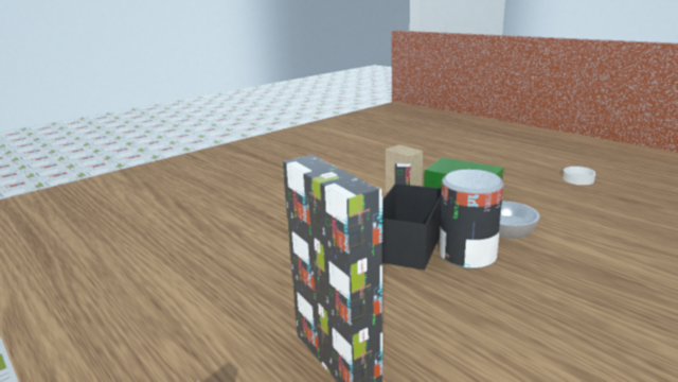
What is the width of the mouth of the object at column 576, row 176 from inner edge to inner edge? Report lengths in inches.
2 in
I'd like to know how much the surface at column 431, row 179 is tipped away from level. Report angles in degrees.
90 degrees
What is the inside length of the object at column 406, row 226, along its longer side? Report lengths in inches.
5 in
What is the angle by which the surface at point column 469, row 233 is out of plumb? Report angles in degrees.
0 degrees
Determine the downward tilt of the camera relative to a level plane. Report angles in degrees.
22 degrees
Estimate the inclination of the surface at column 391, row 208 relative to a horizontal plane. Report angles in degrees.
90 degrees
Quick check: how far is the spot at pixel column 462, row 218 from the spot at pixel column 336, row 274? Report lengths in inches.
10 in
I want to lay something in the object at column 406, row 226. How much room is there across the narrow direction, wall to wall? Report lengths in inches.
3 in
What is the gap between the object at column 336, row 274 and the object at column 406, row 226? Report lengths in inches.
6 in
